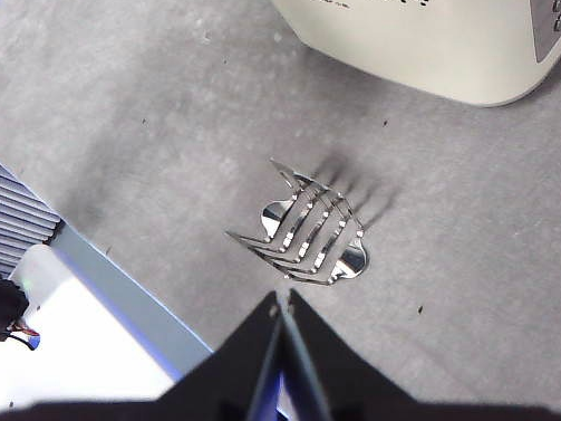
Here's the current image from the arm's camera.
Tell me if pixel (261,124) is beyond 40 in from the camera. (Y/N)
N
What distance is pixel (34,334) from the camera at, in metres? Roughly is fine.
around 0.64 m
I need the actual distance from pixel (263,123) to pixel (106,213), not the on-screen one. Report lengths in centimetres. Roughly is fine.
around 22 cm
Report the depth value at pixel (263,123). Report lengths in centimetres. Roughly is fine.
around 51 cm
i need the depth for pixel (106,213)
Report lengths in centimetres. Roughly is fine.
around 58 cm
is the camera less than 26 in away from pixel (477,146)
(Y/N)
Y
